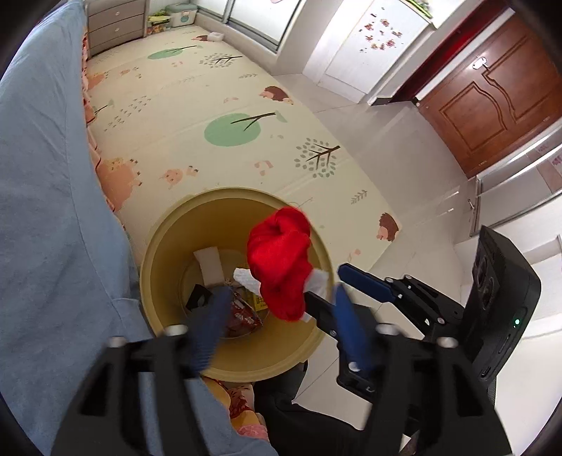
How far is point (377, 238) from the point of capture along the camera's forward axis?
29.88 inches

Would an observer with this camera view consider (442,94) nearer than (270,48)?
No

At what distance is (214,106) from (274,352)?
32.25 inches

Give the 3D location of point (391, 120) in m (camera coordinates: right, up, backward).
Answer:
(0.744, 0.776, -1.188)

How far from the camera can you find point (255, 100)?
2.537 feet

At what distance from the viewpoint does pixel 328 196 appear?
733 mm

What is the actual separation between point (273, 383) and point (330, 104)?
121.2 cm

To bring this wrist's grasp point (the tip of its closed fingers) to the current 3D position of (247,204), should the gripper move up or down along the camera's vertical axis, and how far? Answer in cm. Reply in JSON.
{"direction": "up", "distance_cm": 8.4}

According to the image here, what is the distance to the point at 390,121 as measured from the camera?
1175mm

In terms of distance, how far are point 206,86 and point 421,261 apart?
1232 mm

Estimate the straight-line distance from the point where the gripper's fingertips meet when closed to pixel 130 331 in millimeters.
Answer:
159

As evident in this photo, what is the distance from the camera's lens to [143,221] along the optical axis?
0.493m

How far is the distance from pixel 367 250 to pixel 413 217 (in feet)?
1.376

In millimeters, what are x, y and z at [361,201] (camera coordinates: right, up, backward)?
(307, 129, -787)

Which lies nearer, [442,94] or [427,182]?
[427,182]

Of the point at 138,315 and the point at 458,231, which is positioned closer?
the point at 138,315

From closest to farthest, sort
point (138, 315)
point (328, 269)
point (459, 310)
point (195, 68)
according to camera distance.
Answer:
point (459, 310) → point (138, 315) → point (328, 269) → point (195, 68)

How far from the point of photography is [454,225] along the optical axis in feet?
3.577

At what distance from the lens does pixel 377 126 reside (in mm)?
1072

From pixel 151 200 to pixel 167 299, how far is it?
12.98 inches

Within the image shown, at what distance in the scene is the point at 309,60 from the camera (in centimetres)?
90.6

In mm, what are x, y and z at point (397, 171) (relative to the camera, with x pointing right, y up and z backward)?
(608, 332, -989)

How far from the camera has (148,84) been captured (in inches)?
24.61

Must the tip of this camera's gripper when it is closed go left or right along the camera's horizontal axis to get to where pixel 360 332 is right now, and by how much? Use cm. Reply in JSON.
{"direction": "right", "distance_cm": 3.2}

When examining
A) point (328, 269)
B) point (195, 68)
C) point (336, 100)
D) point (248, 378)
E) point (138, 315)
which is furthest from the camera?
point (336, 100)

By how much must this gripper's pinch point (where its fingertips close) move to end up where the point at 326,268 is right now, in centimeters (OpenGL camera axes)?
(7.0, -1.9, -20.7)

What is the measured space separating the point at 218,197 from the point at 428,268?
0.987 metres
